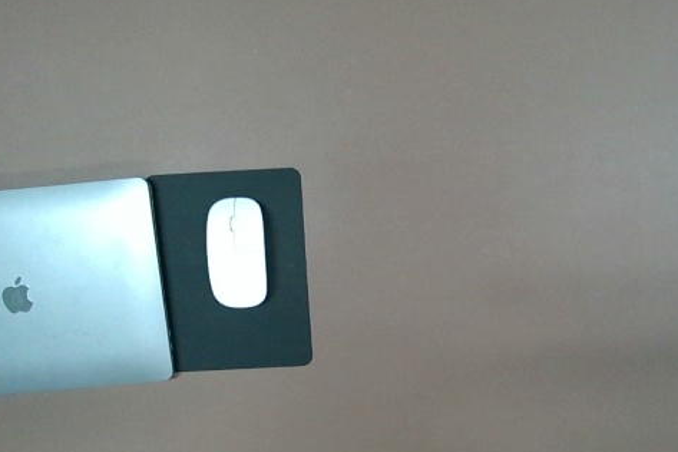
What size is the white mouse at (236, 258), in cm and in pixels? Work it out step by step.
Actual size ~ 11.3 cm
Opposite edges: (236, 198), (236, 307)
Size in the image = 307 - 198 = 109 px
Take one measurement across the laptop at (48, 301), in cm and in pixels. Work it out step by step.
Actual size ~ 20.9 cm
Opposite edges: (38, 188), (56, 388)
Size in the image = sqrt((56 - 38)**2 + (388 - 188)**2) = 201 px
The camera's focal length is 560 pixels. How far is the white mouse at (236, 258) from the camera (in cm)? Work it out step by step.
Depth = focal length * actual size / size in the image = 560 * 11.3 / 109 = 58.1 cm
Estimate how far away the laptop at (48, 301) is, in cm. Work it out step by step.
Depth = focal length * actual size / size in the image = 560 * 20.9 / 201 = 58.2 cm
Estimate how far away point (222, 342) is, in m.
0.591
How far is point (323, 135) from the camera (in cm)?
57.2
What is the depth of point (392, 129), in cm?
57.3
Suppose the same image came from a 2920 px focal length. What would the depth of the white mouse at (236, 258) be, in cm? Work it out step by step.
Depth = focal length * actual size / size in the image = 2920 * 11.3 / 109 = 302.7 cm
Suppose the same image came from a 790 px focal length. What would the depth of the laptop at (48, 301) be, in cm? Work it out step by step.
Depth = focal length * actual size / size in the image = 790 * 20.9 / 201 = 82.1 cm
